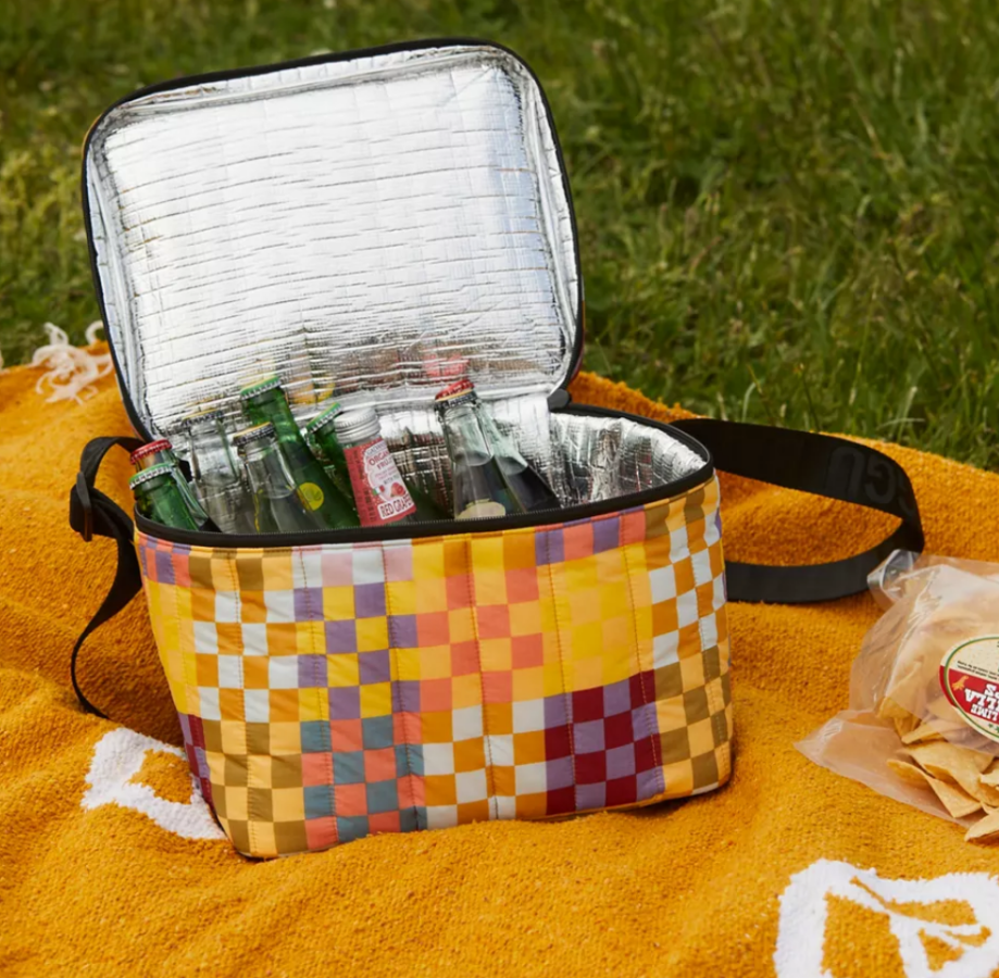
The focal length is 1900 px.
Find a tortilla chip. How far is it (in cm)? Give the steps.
Location: (939, 789)
Endpoints: (889, 761), (977, 811)
Span in the image = √((977 − 889)² + (811 − 761)²) = 101 px
True span ≈ 5.5 cm
Depth = focal length × true span ÷ span in the image = 1900 × 5.5 ÷ 101 = 103.5 cm
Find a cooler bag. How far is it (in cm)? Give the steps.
Location: (384, 321)
Endpoints: (227, 73), (586, 810)
Span in the image = √((586 − 227)² + (810 − 73)²) = 820 px
True span ≈ 50.4 cm
Depth = focal length × true span ÷ span in the image = 1900 × 50.4 ÷ 820 = 116.8 cm
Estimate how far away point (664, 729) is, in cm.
103.4
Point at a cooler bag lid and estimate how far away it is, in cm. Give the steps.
Location: (336, 233)
Endpoints: (92, 250), (571, 215)
Span in the image = √((571 − 92)² + (250 − 215)²) = 480 px
True span ≈ 30.6 cm
Depth = focal length × true span ÷ span in the image = 1900 × 30.6 ÷ 480 = 121.1 cm
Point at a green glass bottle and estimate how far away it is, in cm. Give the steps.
Location: (298, 453)
Endpoints: (253, 384), (346, 528)
Span in the image = √((346 − 253)² + (528 − 384)²) = 171 px
True span ≈ 10.2 cm
Depth = focal length × true span ÷ span in the image = 1900 × 10.2 ÷ 171 = 113.3 cm
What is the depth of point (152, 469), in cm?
105.0
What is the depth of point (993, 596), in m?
1.12
